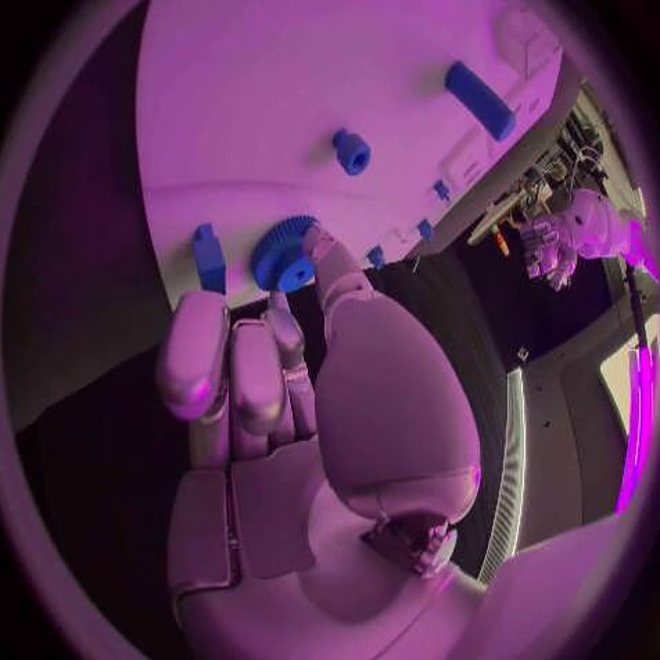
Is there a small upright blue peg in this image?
Yes.
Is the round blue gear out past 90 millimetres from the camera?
Yes.
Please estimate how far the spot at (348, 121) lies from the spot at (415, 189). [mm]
~130 millimetres.
